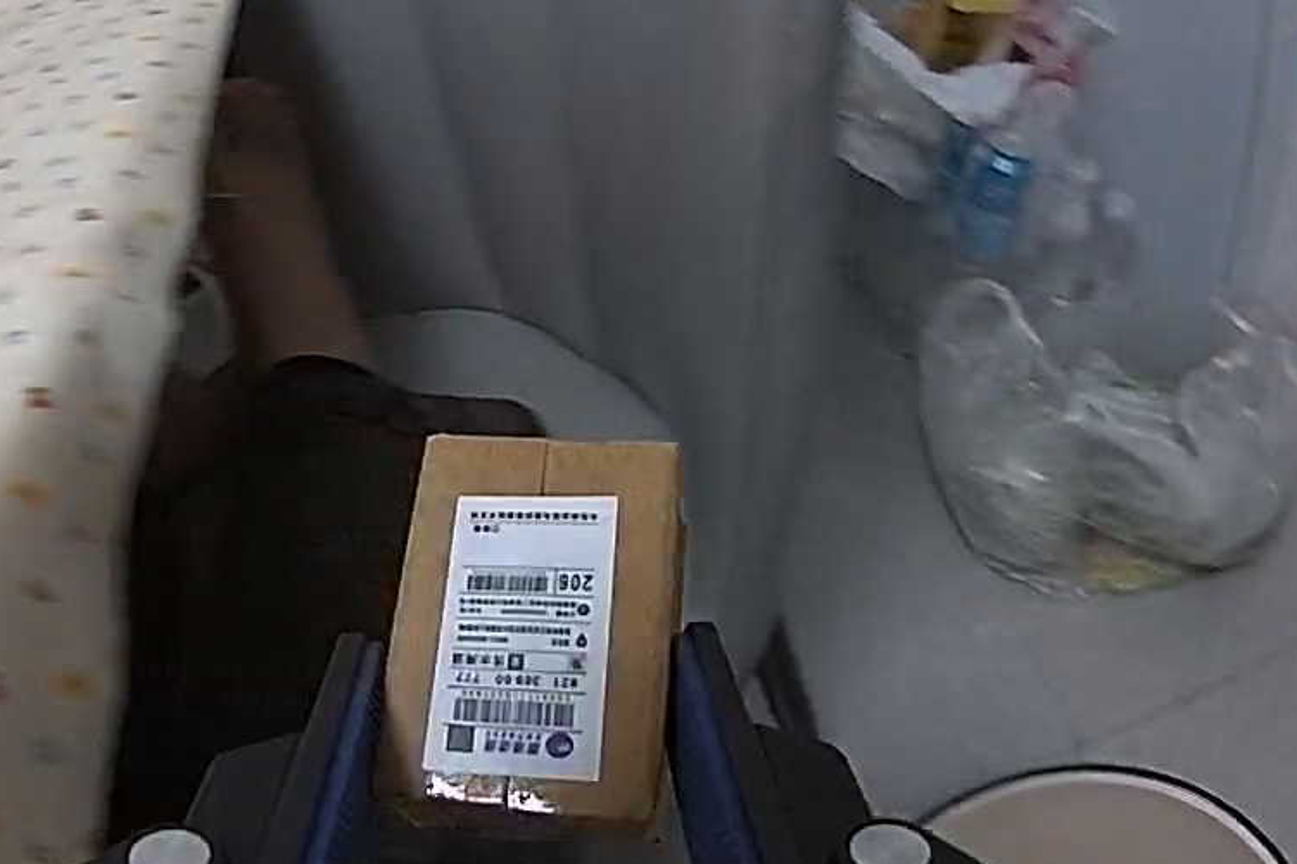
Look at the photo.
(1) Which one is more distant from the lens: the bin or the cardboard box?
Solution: That's the bin.
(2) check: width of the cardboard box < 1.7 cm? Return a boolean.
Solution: False
